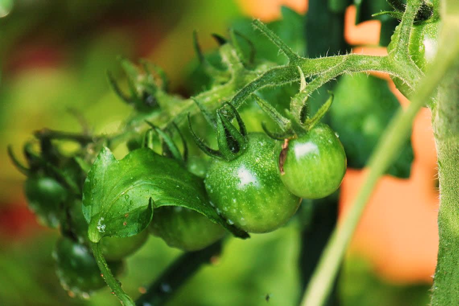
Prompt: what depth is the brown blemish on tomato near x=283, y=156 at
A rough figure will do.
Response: 19 centimeters

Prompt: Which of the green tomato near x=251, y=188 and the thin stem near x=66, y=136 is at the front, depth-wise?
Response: the green tomato

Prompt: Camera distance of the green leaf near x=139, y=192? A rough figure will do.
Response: 20 centimeters

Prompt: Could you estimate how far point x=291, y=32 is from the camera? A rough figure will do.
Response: 30 centimeters

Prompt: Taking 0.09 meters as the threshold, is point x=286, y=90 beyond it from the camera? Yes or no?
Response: yes

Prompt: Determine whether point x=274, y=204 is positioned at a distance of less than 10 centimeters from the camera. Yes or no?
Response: no

